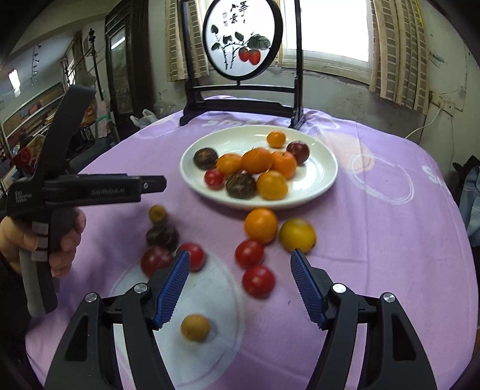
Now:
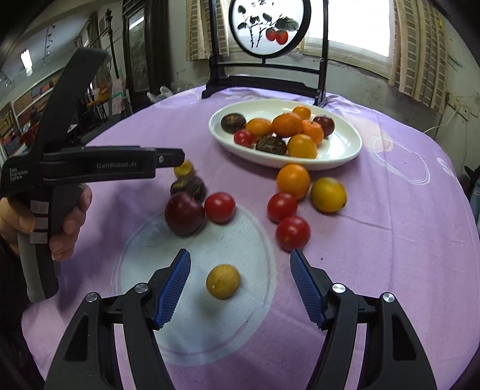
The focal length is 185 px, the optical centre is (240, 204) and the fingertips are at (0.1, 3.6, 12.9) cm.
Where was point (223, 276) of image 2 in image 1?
[194, 325]
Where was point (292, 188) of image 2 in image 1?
[259, 234]
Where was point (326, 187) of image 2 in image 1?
[294, 230]
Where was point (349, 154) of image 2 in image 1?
[321, 187]
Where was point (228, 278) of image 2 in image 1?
[198, 327]
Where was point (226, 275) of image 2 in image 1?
[197, 325]
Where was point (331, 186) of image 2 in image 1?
[299, 228]
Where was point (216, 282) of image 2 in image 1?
[188, 329]
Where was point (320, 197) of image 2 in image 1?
[288, 241]
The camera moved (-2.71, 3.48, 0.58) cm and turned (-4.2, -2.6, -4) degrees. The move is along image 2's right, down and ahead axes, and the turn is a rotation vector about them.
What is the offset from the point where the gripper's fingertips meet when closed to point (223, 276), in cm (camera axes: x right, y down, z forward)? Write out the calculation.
In image 1: (194, 325)
Lens distortion: too large to triangulate
Estimated depth ≈ 12.9 cm
Right of the camera ≈ -1.3 cm
Down from the camera ≈ 5.3 cm
From the fingertips = (right, down, depth) − fingertips = (-1.3, 5.3, 12.9) − (0.1, 3.6, 12.9) = (-1.4, 1.7, 0.0) cm
Between the fingers? maybe
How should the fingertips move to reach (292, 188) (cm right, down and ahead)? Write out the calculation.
In image 1: (259, 234)
Lens distortion: small
Without the rotation = (259, 234) rotated by (4.2, 2.6, 4) degrees = (266, 222)
Disparity in y = 222 − 188 = 34 px
Pixels from centre = 222 − 204 = 18 px
Depth = (focal length × move down − pixels from centre × move ahead) / disparity = (185 × 3.48 − 18 × 0.58) / 34 = (643.8 − 10.44) / 34 = 633.36 / 34 = 18.6 cm
Right of the camera ≈ 5.4 cm
Down from the camera ≈ -1.6 cm
From the fingertips = (right, down, depth) − fingertips = (5.4, -1.6, 18.6) − (0.1, 3.6, 12.9) = (5.3, -5.2, 5.7) cm
Between the fingers? no
